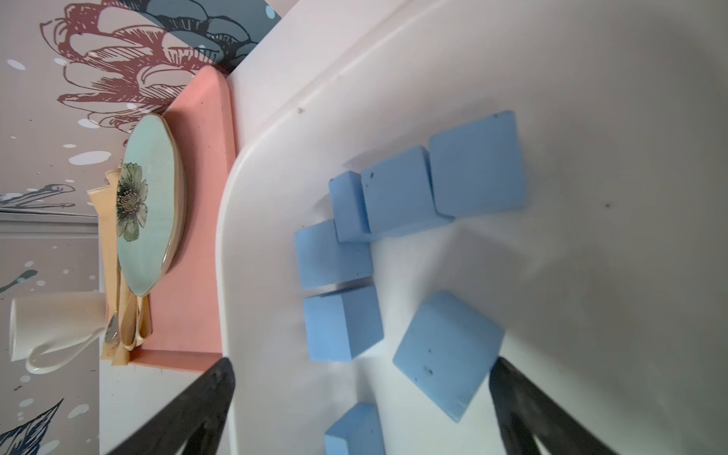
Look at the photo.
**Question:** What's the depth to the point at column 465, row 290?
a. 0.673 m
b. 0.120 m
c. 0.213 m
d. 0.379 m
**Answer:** b.

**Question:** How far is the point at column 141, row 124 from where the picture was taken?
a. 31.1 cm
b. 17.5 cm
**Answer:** a.

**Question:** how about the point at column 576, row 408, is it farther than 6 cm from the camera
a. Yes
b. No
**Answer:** a.

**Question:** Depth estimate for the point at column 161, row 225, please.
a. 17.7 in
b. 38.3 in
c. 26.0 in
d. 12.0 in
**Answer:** d.

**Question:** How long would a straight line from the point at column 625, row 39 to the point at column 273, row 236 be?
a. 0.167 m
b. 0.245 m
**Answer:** a.

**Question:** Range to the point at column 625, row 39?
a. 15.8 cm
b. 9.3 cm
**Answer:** b.

